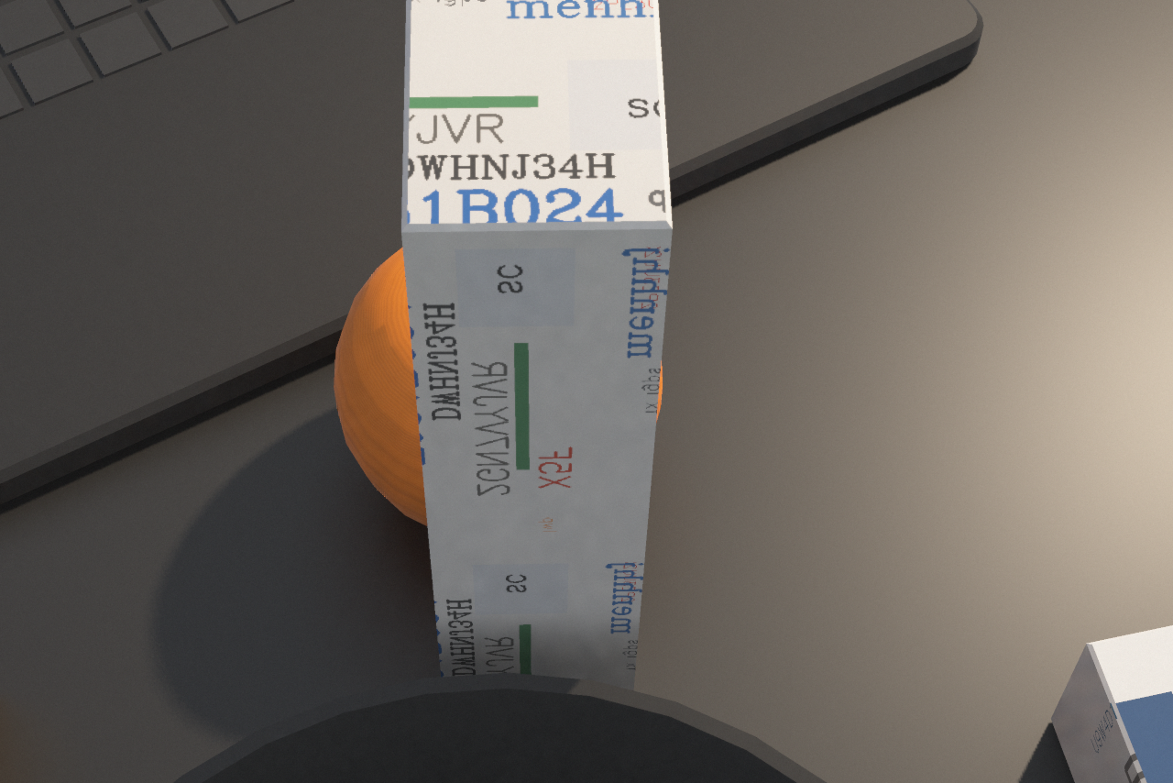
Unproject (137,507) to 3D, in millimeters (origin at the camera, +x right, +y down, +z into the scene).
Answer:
(-104, 27, 504)

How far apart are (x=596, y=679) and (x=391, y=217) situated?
0.17 m

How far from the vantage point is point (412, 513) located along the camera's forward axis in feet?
1.56

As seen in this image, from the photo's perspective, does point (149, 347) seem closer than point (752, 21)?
Yes

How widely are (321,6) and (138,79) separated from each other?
0.170 ft

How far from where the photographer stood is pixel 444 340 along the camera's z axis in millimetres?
312

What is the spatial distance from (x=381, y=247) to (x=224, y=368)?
5.0cm

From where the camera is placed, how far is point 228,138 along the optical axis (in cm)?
54.8

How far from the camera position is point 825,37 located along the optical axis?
22.45 inches

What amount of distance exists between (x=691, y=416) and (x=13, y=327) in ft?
0.53

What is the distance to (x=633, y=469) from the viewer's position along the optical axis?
1.130 ft

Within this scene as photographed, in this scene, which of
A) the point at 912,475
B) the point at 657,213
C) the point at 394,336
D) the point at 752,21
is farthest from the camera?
the point at 752,21

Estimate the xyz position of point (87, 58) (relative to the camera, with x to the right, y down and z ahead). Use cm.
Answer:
(-12.9, -8.6, 56.2)

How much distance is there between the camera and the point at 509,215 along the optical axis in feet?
0.96

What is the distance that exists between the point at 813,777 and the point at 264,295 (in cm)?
21.2

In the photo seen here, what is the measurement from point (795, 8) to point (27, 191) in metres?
0.20

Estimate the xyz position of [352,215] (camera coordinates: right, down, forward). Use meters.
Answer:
(-0.058, -0.043, 0.536)

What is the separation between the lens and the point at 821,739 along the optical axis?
1.560 feet

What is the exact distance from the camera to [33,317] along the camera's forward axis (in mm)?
518

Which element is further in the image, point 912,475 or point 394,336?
point 912,475

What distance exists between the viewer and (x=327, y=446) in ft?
1.69

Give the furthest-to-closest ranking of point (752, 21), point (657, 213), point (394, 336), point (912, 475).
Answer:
point (752, 21) → point (912, 475) → point (394, 336) → point (657, 213)
